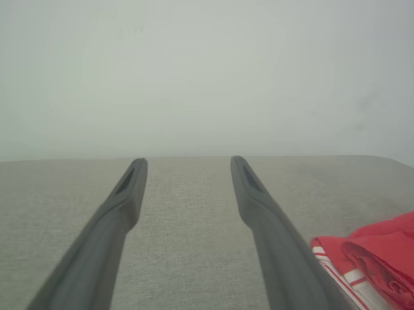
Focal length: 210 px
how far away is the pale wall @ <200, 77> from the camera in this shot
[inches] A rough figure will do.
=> The pale wall @ <200, 77> sits about 22 in away.
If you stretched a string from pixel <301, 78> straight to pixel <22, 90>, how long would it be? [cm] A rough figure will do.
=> The distance is about 75 cm.
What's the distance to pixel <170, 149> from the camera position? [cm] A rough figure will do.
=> The camera is 65 cm from pixel <170, 149>.
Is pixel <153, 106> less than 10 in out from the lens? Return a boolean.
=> false
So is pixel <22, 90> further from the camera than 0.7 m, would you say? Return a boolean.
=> false
